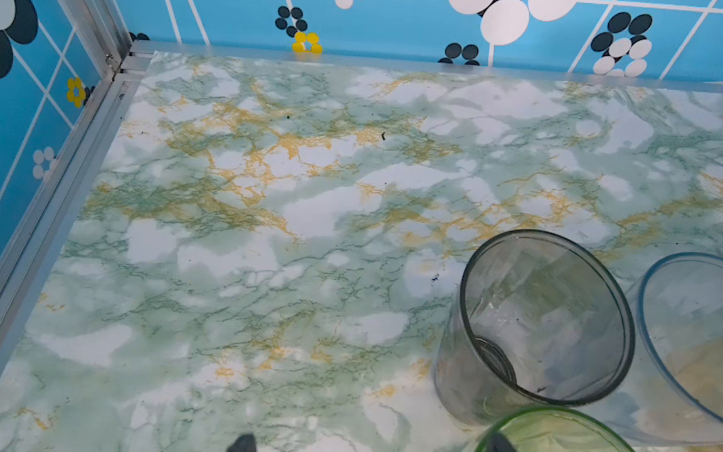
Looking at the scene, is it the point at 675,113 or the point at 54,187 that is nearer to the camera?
the point at 54,187

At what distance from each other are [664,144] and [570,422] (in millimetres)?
403

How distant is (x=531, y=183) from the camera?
0.427 m

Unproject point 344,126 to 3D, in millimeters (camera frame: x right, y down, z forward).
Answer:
(-18, -102, 455)

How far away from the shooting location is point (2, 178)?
0.398 metres

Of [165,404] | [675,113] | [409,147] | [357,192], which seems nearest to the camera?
[165,404]

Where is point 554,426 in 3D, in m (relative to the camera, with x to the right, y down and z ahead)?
(0.085, 0.082, 0.187)

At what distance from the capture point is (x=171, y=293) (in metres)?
0.354

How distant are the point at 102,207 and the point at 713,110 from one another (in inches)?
26.51

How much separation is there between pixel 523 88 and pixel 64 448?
21.14 inches

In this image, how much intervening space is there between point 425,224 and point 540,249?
164 millimetres

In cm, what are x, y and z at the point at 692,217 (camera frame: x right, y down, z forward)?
(32.6, -0.8, 41.4)

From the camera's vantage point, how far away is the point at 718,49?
0.517m

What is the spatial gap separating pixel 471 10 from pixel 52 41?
18.28 inches

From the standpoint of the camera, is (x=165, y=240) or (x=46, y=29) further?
(x=46, y=29)

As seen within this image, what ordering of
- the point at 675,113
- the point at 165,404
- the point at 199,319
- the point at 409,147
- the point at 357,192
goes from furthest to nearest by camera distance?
1. the point at 675,113
2. the point at 409,147
3. the point at 357,192
4. the point at 199,319
5. the point at 165,404

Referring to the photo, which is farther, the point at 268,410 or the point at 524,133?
the point at 524,133

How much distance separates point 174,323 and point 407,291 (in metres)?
0.193

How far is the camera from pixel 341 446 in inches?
11.97

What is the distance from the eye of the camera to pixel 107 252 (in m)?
0.369

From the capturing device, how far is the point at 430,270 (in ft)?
1.228

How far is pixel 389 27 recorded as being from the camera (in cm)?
50.8

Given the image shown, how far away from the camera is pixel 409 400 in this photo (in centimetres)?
32.1
